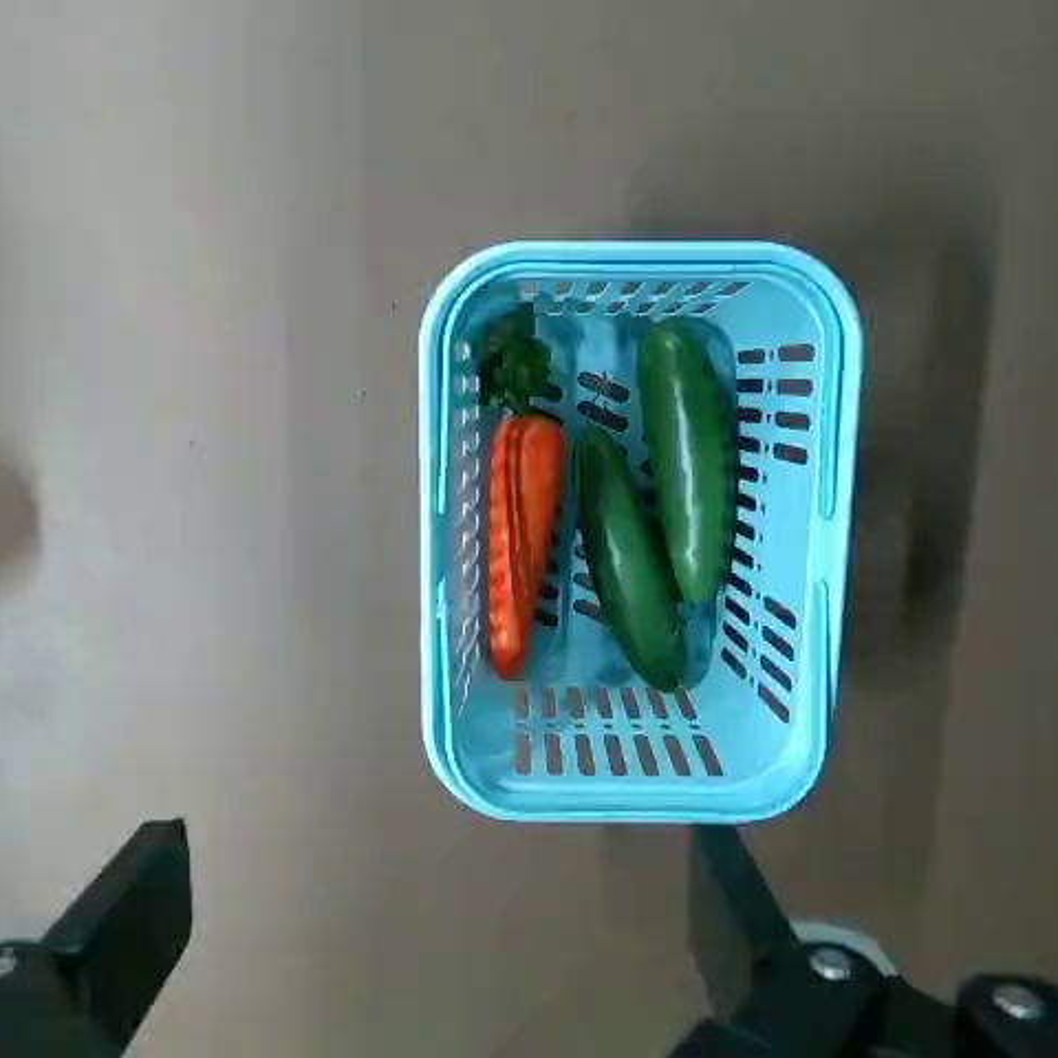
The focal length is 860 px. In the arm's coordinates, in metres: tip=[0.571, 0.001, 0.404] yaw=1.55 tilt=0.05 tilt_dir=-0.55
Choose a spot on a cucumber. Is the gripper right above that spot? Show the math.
Cucumber: at (629, 567)
Spot straight below the gripper: (493, 530)
Offset right in the image ≈ 0.078 m
Offset up in the image ≈ -0.017 m
Image right, in the arm's axes = (cos(yaw), sin(yaw)) = (cos(1.55), sin(1.55)) = (0.021, 1.000)
Image up, in the arm's axes = (-sin(yaw), cos(yaw)) = (-1.000, 0.021)
Move = offset right * image right + offset up * image up = 0.078 * (0.021, 1.000) + (-0.017) * (-1.000, 0.021) = (0.019, 0.078) m
Goal = tip + move = (0.571, 0.001) + (0.019, 0.078) = (0.590, 0.079) m
Length of the move = sqrt(0.019^2 + 0.078^2) = 0.080 m
Lined up (within 0.02 m)? 0.080 >= 0.02, so no
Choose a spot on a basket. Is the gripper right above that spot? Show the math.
Basket: at (585, 743)
Spot straight below the gripper: (493, 530)
Offset right in the image ≈ 0.052 m
Offset up in the image ≈ -0.113 m
Image right, in the arm's axes = (cos(yaw), sin(yaw)) = (cos(1.55), sin(1.55)) = (0.021, 1.000)
Image up, in the arm's axes = (-sin(yaw), cos(yaw)) = (-1.000, 0.021)
Move = offset right * image right + offset up * image up = 0.052 * (0.021, 1.000) + (-0.113) * (-1.000, 0.021) = (0.114, 0.050) m
Goal = tip + move = (0.571, 0.001) + (0.114, 0.050) = (0.685, 0.051) m
Length of the move = sqrt(0.114^2 + 0.050^2) = 0.124 m
Lined up (within 0.02 m)? 0.124 >= 0.02, so no
